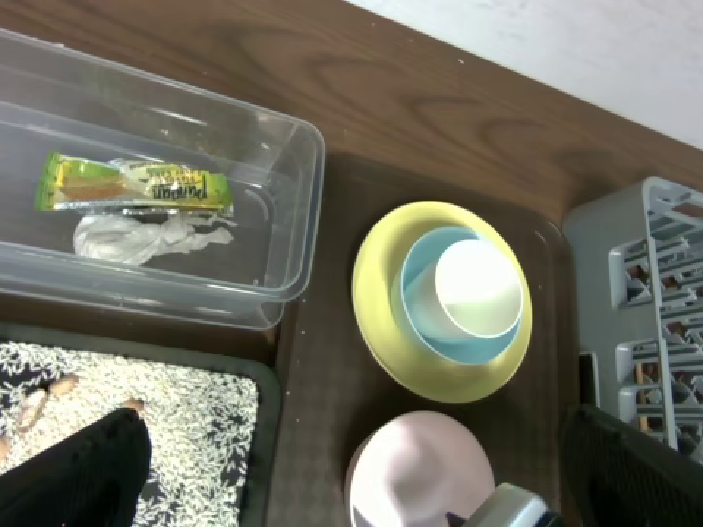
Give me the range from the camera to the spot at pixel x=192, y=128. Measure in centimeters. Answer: Depth: 38.6 centimeters.
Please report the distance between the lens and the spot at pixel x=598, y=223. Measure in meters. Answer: Approximately 0.502 meters.
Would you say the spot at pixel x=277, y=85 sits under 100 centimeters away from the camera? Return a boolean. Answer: True
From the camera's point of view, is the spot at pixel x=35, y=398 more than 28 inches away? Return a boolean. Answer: False
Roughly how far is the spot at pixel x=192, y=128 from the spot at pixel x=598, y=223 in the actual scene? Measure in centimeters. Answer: roughly 41.4 centimeters
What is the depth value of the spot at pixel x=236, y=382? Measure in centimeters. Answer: About 36.6 centimeters from the camera.
